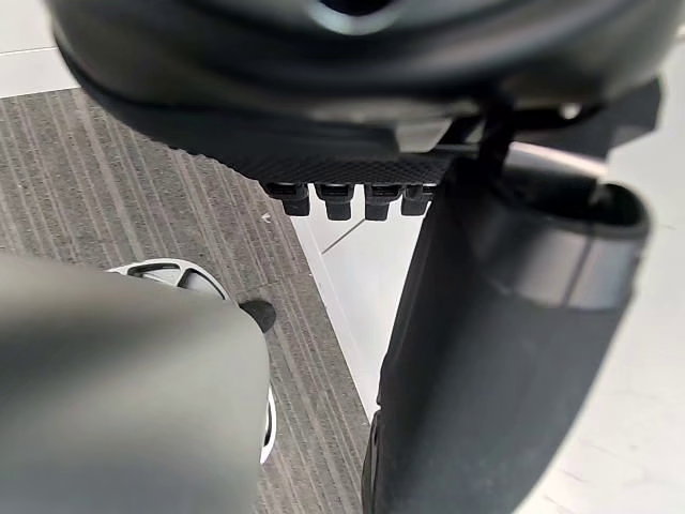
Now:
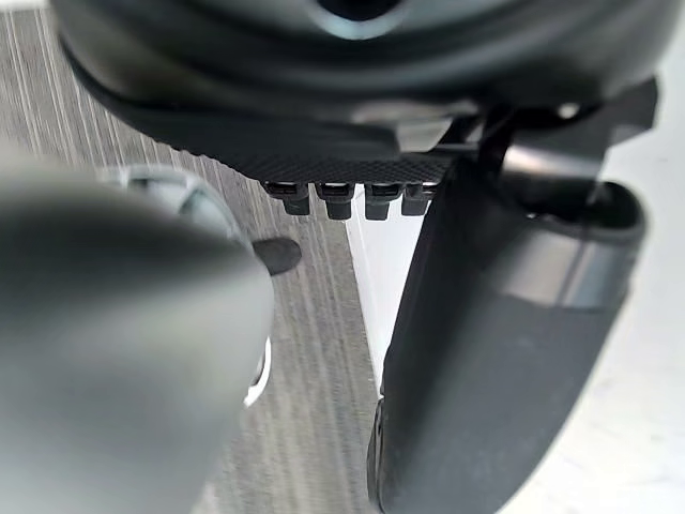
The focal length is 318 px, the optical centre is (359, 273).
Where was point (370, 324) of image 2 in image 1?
[354, 368]
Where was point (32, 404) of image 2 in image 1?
out of view
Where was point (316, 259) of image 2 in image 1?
[290, 315]
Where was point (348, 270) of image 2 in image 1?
[323, 320]
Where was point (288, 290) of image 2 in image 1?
[268, 352]
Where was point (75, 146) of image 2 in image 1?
[23, 247]
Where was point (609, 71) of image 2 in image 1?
on the gripper
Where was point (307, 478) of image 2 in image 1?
out of view
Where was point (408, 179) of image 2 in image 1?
on the gripper
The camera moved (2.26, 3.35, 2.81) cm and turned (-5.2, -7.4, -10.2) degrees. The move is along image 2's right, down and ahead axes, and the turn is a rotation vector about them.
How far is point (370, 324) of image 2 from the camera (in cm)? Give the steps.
In image 1: (354, 368)
Lens distortion: small
With the camera's turn undone = (354, 368) rotated by (5.2, 7.4, 10.2) degrees = (381, 339)
Disparity in y = 339 - 324 = 15 px
Pixels from centre = 339 - 273 = 66 px
Depth = (focal length · move down - pixels from centre · move ahead) / disparity = (318 · 3.35 - 66 · 2.81) / 15 = (1065.3 - 185.46) / 15 = 879.84 / 15 = 58.7 cm
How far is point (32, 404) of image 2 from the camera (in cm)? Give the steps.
In image 1: out of view, so can't triangulate
Depth ≈ 4.0 cm
